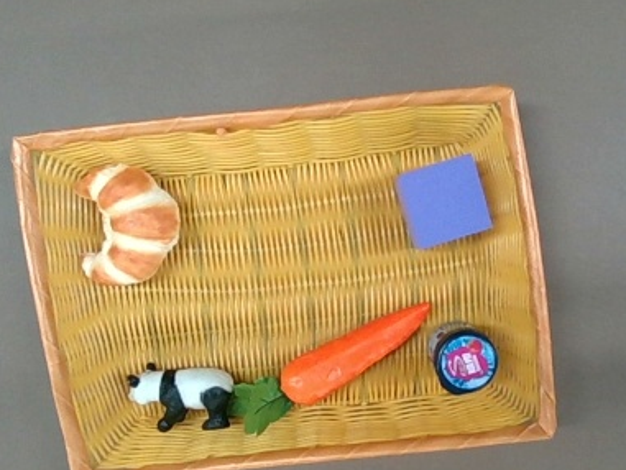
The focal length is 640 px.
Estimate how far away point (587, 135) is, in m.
0.563
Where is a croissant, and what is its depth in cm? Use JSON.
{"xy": [142, 216], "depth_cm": 50.7}
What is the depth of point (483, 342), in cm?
48.2
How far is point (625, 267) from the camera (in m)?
0.571
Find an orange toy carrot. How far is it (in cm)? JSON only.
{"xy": [321, 372], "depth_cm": 53.3}
